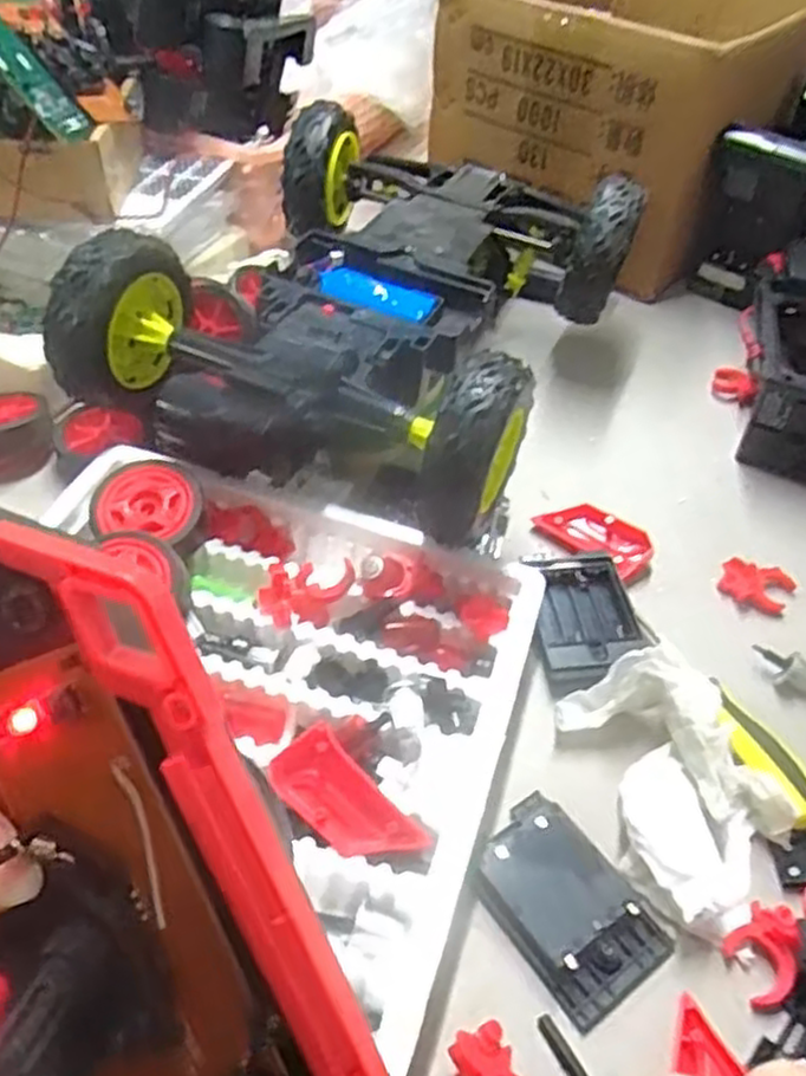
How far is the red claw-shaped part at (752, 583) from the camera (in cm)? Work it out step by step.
Edge pixels: (721, 568), (796, 591)
True size ≈ 4.4 cm
Size in pixels = sqrt((796 - 721)^2 + (591 - 568)^2) = 78 px
Focal length ≈ 850 px
Depth = focal length * true size / size in pixels = 850 * 4.4 / 78 = 47.9 cm
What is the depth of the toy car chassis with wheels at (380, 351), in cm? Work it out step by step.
Edge pixels: (63, 260), (532, 411)
True size ≈ 30.0 cm
Size in pixels = sqrt((532 - 63)^2 + (411 - 260)^2) = 493 px
Depth = focal length * true size / size in pixels = 850 * 30.0 / 493 = 51.7 cm
